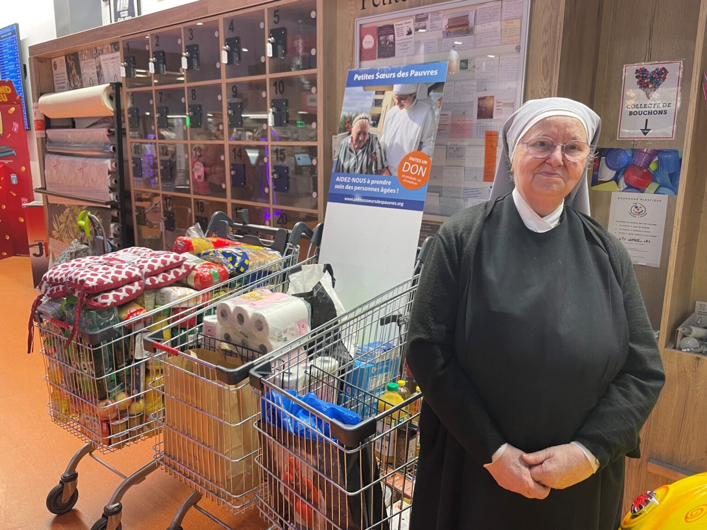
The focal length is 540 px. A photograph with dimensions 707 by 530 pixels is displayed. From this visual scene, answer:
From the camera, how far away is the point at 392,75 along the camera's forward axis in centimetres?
234

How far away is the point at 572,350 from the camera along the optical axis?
118cm

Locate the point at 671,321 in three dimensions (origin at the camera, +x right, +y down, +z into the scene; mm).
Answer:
(1173, 208, 1988)

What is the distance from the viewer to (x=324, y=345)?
1744mm

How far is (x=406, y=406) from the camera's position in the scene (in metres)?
1.45

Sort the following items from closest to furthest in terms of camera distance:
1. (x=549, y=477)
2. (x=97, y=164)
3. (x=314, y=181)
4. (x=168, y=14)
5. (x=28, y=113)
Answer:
(x=549, y=477), (x=314, y=181), (x=168, y=14), (x=97, y=164), (x=28, y=113)

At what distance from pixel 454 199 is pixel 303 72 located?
1.11 metres

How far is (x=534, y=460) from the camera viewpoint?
1172 millimetres

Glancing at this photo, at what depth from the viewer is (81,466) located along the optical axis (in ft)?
8.70

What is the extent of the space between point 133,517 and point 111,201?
2.89 meters

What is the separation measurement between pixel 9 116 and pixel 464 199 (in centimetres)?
629

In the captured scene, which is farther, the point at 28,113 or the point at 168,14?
the point at 28,113

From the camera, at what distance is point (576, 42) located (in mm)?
2160

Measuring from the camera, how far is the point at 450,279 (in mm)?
1254

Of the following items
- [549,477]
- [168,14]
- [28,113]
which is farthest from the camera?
[28,113]

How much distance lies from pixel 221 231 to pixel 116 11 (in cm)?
402

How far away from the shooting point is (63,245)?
5117mm

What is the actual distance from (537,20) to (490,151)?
544 mm

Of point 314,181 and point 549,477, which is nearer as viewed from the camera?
point 549,477

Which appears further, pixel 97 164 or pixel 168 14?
pixel 97 164

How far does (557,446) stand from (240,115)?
2789 millimetres

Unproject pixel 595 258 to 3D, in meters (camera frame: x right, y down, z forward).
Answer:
(0.58, -0.02, 1.28)

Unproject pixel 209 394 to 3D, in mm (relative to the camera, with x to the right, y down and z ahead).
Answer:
(-439, 396, 1641)
